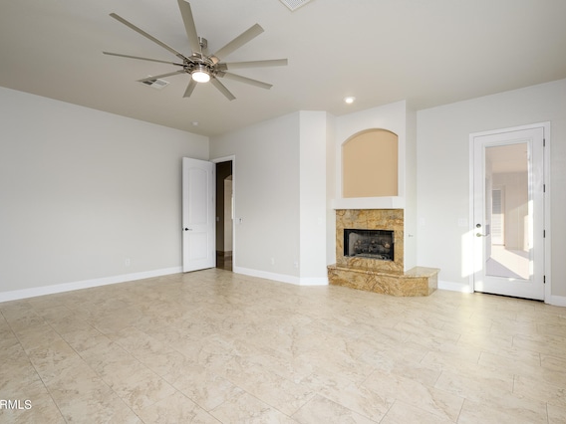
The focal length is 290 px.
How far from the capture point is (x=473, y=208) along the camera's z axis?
4470mm

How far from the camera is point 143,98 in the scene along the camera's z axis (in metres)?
4.34

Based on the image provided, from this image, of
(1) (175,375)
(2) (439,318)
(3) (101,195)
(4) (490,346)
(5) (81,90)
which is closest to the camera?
(1) (175,375)

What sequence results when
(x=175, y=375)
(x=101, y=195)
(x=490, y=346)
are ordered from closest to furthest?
(x=175, y=375)
(x=490, y=346)
(x=101, y=195)

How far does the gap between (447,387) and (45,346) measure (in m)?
3.48

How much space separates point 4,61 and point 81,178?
1884mm

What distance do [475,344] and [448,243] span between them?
87.7 inches

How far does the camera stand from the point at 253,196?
5709 millimetres

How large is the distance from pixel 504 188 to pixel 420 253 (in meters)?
1.55

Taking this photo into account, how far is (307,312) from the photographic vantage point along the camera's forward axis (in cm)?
362

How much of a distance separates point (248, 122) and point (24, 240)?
407 centimetres

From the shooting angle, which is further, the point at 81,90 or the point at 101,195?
the point at 101,195

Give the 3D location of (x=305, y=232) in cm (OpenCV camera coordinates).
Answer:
(38, 36, 498)

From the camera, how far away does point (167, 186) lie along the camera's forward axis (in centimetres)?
590

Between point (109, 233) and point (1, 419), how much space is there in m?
3.68

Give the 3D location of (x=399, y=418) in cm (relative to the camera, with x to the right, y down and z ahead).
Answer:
(71, 127, 177)

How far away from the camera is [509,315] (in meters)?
3.54

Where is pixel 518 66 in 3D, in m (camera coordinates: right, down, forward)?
(2.82, -1.75, 3.49)

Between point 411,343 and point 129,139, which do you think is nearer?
point 411,343

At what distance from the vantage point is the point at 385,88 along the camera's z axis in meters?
4.05

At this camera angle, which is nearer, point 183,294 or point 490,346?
point 490,346

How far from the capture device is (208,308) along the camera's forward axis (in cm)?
377

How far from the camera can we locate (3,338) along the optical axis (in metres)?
2.82
